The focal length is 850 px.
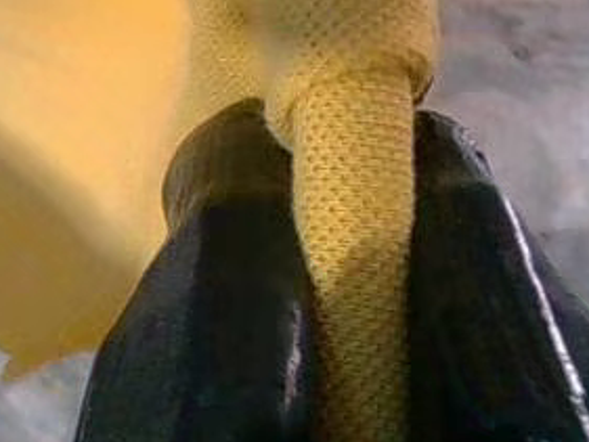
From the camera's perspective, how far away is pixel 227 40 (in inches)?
3.35

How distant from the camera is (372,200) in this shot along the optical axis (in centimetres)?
6.6

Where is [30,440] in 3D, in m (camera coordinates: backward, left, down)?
(-0.802, 0.243, 0.200)

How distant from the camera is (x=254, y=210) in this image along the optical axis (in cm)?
6.6

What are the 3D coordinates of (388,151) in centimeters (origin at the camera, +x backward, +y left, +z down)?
(-6.7, -0.7, -0.6)

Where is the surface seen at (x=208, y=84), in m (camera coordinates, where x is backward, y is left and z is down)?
(-0.090, 0.009, -0.015)

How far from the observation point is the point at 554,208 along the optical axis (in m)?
0.945

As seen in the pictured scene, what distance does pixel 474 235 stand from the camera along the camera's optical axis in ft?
0.208

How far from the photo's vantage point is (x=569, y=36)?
101.7 centimetres

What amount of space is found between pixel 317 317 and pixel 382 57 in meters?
0.022

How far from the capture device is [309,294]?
63mm

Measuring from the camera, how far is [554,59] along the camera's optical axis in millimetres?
1004

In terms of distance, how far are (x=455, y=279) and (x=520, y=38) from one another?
1004 millimetres

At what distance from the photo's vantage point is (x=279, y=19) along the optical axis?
0.071 meters
